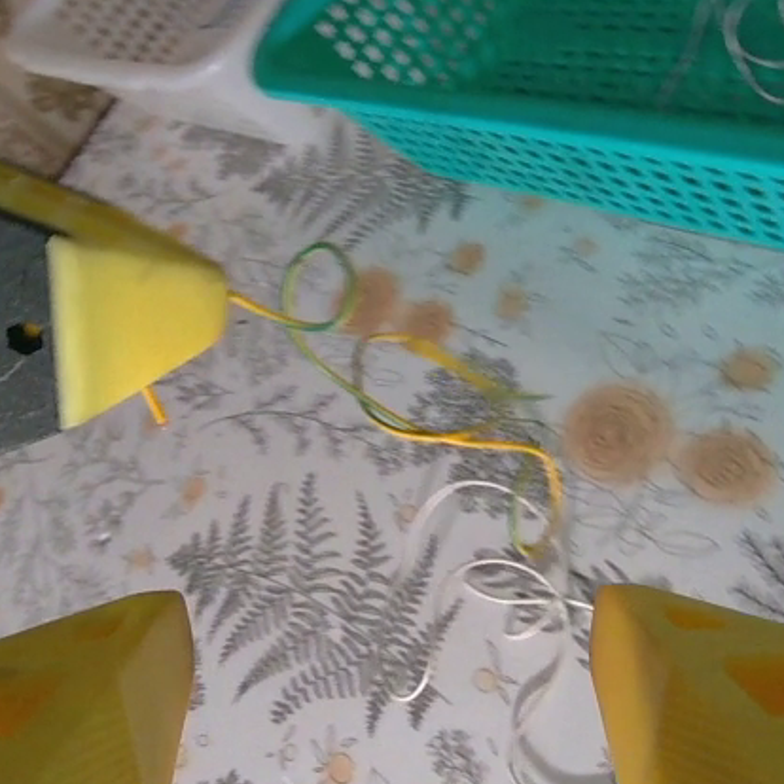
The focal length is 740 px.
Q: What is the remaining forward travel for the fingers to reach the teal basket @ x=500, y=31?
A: In the pointing direction, the distance still to close between the jaws and the teal basket @ x=500, y=31 is 0.375 m.
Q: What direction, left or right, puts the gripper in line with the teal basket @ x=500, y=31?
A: To bring the tool in line with the teal basket @ x=500, y=31, nudge it right.
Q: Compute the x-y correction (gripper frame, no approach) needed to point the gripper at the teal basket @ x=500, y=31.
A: In the gripper's frame, pointing the fingers straight at the teal basket @ x=500, y=31 calls for a shift of 0.068 m to the right and 0.055 m up.
